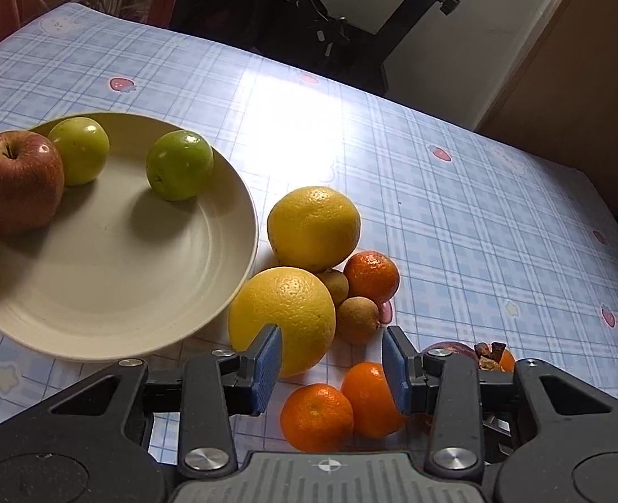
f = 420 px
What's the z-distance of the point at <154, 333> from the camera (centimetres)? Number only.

21.0

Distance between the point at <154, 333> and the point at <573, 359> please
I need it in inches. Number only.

13.3

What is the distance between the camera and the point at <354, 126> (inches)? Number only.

17.0

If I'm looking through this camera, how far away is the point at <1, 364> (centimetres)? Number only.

17.3

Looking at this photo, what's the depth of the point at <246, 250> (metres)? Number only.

0.248

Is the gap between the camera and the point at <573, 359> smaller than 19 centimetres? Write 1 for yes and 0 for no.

0

